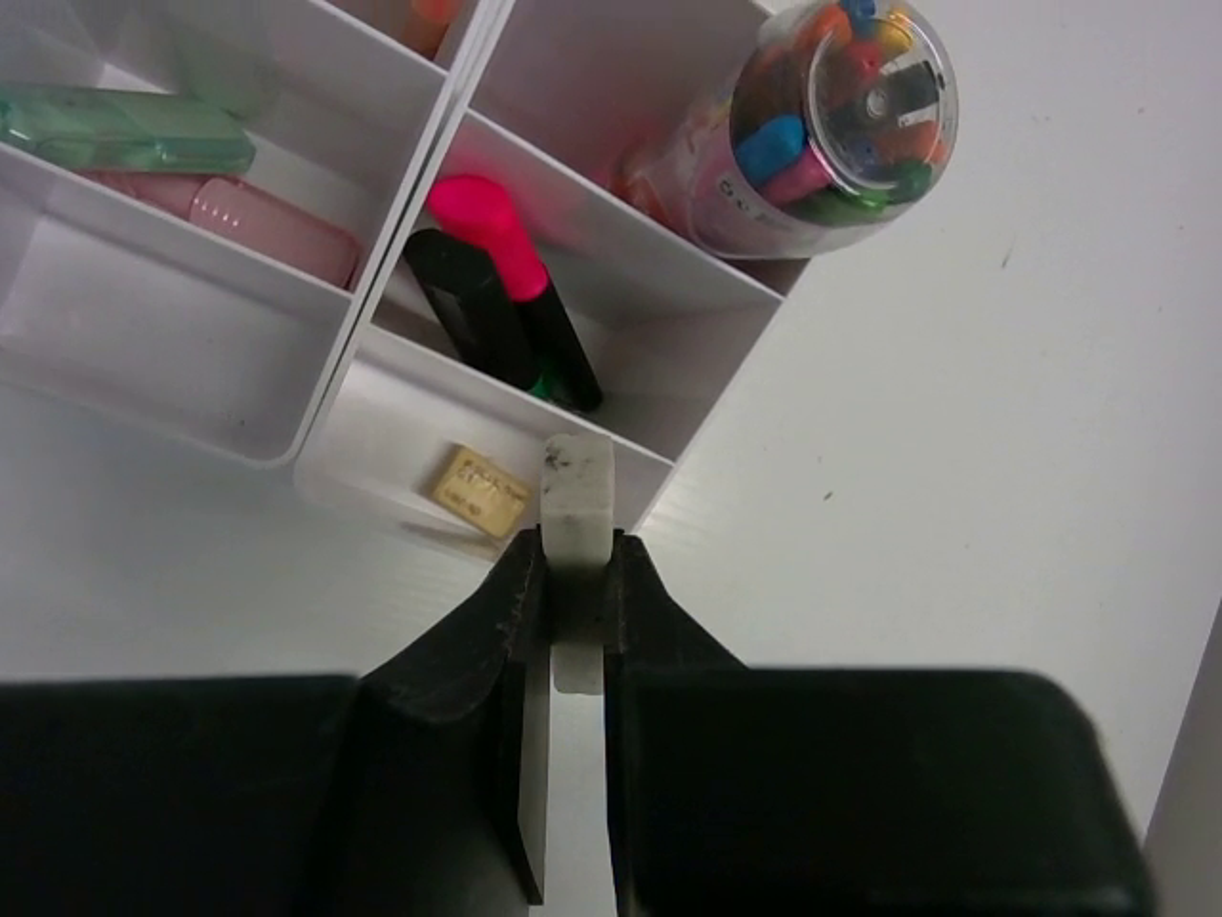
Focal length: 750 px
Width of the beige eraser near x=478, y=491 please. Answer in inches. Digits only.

0.9

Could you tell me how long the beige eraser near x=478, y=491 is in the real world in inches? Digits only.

1.3

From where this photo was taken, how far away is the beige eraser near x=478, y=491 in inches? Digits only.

10.7

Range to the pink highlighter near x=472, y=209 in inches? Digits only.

7.5

